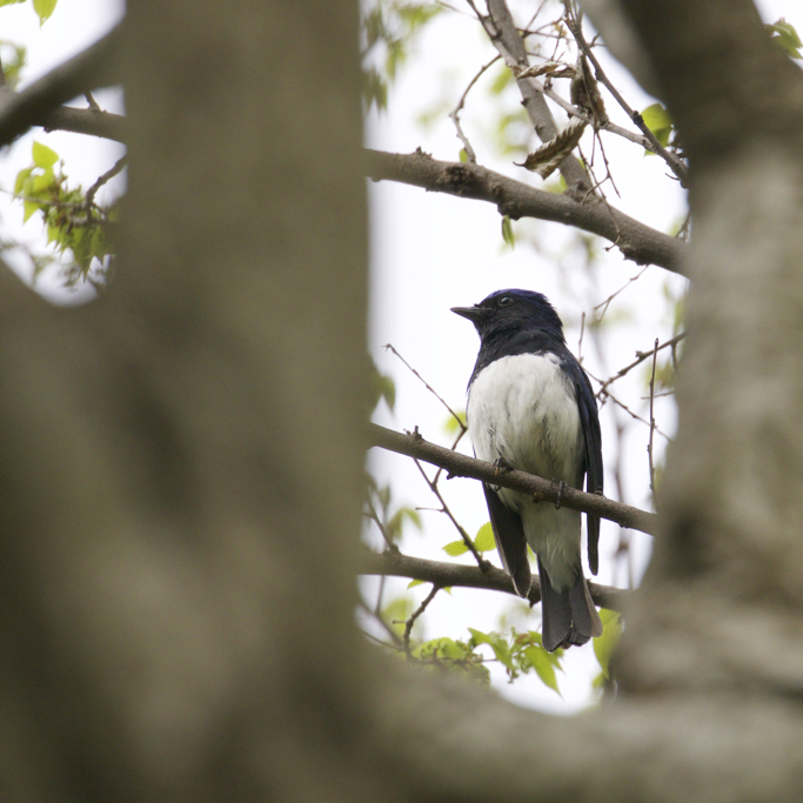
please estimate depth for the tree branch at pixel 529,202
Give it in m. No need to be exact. Depth: 0.51 metres.
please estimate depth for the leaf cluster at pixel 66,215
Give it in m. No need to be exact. Depth: 0.54 metres.
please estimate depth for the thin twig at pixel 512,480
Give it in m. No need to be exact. Depth: 0.54 metres.
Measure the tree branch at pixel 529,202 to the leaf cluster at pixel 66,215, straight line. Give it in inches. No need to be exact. Best guess: 7 inches.
